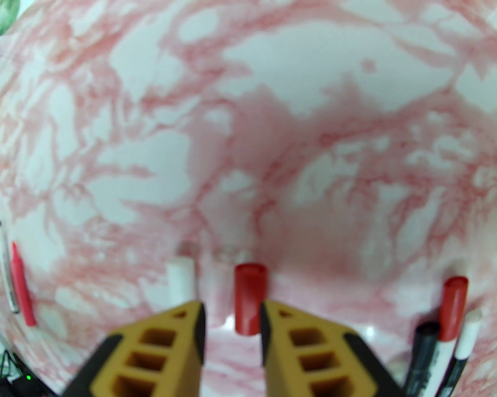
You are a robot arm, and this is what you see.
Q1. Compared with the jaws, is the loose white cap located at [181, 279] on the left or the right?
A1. Pretty sure it's left.

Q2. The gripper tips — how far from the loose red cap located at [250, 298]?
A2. Estimated at 1.0 inches.

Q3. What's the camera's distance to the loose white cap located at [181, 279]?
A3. Approximately 5.1 inches.

